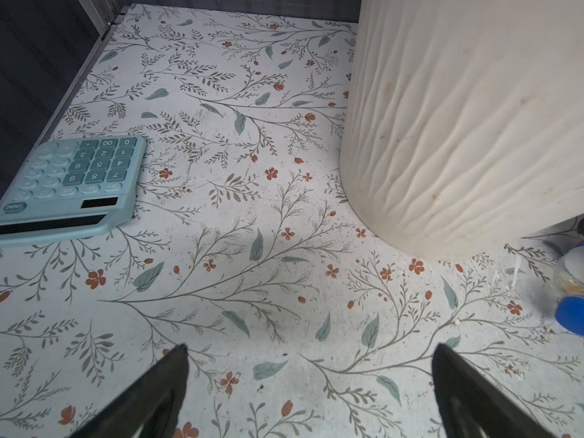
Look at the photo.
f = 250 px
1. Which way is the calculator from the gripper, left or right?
left
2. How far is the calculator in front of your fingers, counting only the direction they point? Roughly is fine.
181 millimetres
